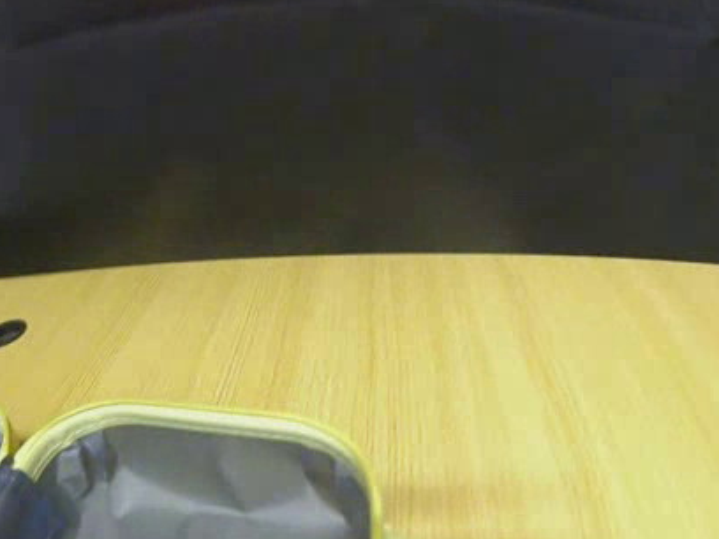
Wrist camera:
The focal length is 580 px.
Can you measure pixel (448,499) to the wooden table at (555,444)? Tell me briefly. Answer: ~0.096 m
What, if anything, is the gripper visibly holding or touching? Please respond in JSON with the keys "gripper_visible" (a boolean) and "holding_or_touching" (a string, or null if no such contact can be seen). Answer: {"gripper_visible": false, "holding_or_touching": null}
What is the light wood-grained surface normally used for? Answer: A surface such as this is normally used for placing or supporting objects.
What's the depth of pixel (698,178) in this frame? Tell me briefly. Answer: Looks like 0.499 m.
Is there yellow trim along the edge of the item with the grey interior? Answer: Yes, the edge of that item has yellow trim.
